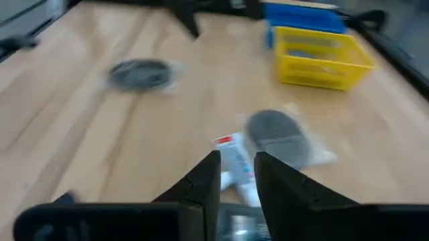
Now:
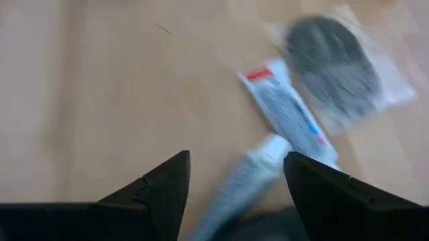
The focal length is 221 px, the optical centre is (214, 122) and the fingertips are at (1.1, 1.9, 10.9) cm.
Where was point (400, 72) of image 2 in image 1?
[327, 145]
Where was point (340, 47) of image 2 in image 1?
[284, 128]
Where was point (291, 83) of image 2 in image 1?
[244, 146]
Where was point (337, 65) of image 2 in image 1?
[281, 138]
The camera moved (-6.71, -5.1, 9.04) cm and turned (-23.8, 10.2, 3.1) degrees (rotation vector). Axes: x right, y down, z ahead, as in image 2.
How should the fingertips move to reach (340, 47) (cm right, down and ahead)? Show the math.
Same point in image 1: (284, 128)
Lens distortion: small
Without the rotation = (284, 128) rotated by (23.8, -10.2, -3.1) degrees = (244, 30)
Disparity in x = 244 - 340 = -96 px
Pixels from centre = 244 - 214 = 30 px
Depth = (focal length * move right - pixels from centre * move ahead) / disparity = (221 * (-6.71) - 30 * 9.04) / (-96) = (-1482.91 - 271.2) / (-96) = -1754.11 / (-96) = 18.3 cm
Right of the camera = (x - centre x) * depth / focal length = (340 - 214) * 18.3 / 221 = 10.4 cm
Down from the camera = (y - centre y) * depth / focal length = (47 - 122) * 18.3 / 221 = -6.2 cm
From the fingertips = (right, down, depth) - fingertips = (10.4, -6.2, 18.3) - (1.1, 1.9, 10.9) = (9.3, -8.1, 7.4) cm
Between the fingers? no
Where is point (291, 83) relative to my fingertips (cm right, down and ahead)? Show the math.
Same point in image 1: (244, 146)
Lens distortion: small
Without the rotation = (244, 146) rotated by (23.8, -10.2, -3.1) degrees = (203, 51)
Disparity in x = 203 - 291 = -88 px
Pixels from centre = 203 - 214 = -11 px
Depth = (focal length * move right - pixels from centre * move ahead) / disparity = (221 * (-6.71) - (-11) * 9.04) / (-88) = (-1482.91 - (-99.44)) / (-88) = -1383.47 / (-88) = 15.7 cm
Right of the camera = (x - centre x) * depth / focal length = (291 - 214) * 15.7 / 221 = 5.5 cm
Down from the camera = (y - centre y) * depth / focal length = (83 - 122) * 15.7 / 221 = -2.8 cm
From the fingertips = (right, down, depth) - fingertips = (5.5, -2.8, 15.7) - (1.1, 1.9, 10.9) = (4.4, -4.7, 4.8) cm
Between the fingers? no
